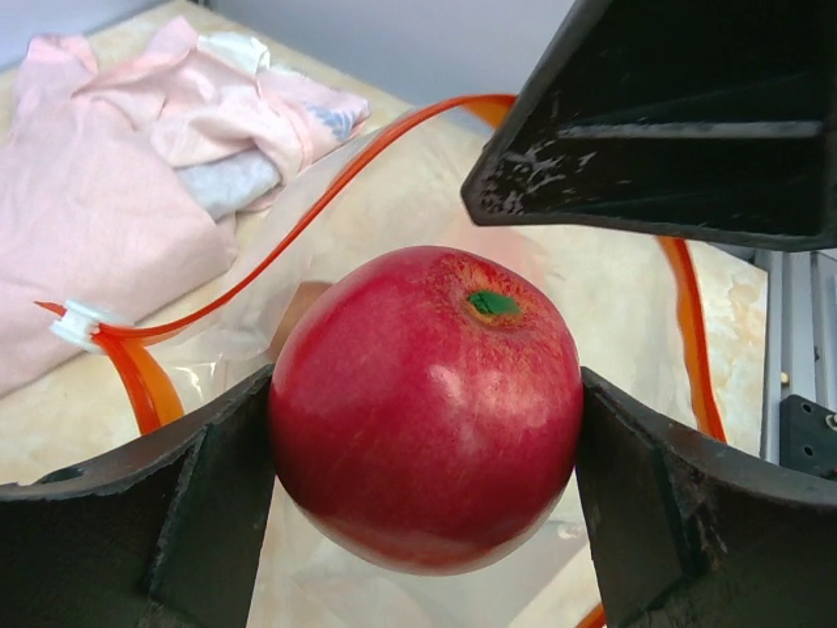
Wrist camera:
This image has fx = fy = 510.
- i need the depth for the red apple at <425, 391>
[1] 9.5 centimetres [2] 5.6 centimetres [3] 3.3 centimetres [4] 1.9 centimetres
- 1
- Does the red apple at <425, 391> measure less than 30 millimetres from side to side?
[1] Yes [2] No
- 2
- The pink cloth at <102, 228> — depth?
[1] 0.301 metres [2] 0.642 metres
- 1
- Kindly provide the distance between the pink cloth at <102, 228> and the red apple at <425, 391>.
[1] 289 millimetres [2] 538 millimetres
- 1
